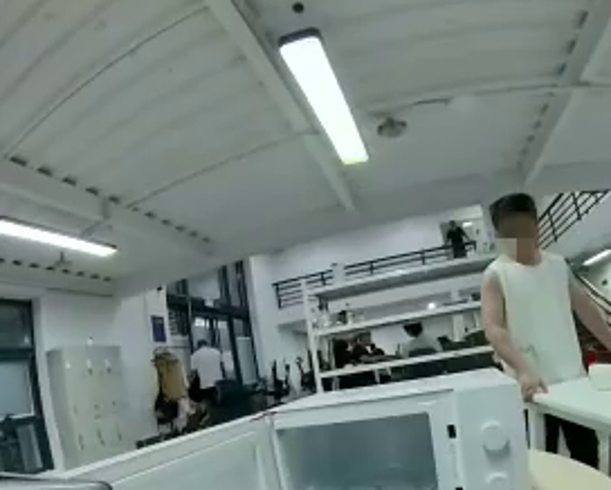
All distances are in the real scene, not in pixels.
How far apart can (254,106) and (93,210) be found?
1.720 meters

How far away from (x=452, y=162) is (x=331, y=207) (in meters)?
1.441

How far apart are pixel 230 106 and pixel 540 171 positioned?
3097 mm

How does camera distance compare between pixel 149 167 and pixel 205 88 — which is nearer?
pixel 205 88

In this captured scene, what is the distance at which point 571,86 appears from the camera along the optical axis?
206.9 centimetres

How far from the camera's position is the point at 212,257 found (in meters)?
4.563

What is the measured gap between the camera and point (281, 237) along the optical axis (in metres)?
4.282

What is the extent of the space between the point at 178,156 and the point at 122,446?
3688 millimetres

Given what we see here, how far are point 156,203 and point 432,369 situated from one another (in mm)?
3277

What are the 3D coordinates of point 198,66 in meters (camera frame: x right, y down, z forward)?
(-0.648, -1.097, 2.115)

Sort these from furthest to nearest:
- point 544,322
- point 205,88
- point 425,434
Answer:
point 205,88 > point 544,322 > point 425,434

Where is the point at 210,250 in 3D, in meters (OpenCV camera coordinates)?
(-1.234, 0.042, 4.541)

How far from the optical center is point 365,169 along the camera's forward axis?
3418mm

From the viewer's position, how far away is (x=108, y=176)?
2.898 m

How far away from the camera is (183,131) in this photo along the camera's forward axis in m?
2.637

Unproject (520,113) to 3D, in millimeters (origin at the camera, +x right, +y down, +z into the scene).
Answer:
(1739, -1240, 2661)

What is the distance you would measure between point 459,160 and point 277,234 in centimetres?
222.2

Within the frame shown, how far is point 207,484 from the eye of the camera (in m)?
0.403

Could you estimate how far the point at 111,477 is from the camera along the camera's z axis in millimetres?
302

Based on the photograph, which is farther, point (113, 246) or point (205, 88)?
point (113, 246)

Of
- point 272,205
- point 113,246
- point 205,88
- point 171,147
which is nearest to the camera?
point 205,88

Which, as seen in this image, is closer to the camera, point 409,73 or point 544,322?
point 544,322

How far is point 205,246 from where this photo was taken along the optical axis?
4.463 metres
